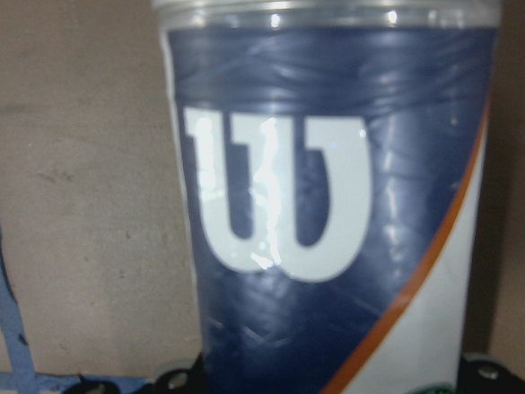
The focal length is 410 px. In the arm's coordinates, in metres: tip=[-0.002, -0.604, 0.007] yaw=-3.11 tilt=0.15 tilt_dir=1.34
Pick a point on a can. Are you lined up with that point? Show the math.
Can: at (328, 88)
Going straight down, the gripper lands at: (319, 319)
Gap right in the image ≈ 0.001 m
Gap up in the image ≈ 0.093 m
Image right, in the arm's axes = (cos(yaw), sin(yaw)) = (cos(-3.11), sin(-3.11)) = (-1.000, -0.032)
Image up, in the arm's axes = (-sin(yaw), cos(yaw)) = (0.032, -1.000)
Move = gap right * image right + gap up * image up = 0.001 * (-1.000, -0.032) + 0.093 * (0.032, -1.000) = (0.002, -0.093) m
Target = tip + move = (-0.002, -0.604) + (0.002, -0.093) = (0.000, -0.697) m
Distance to move = sqrt(0.002^2 + (-0.093)^2) = 0.093 m
Lined up (within 0.02 m)? 0.093 >= 0.02, so no
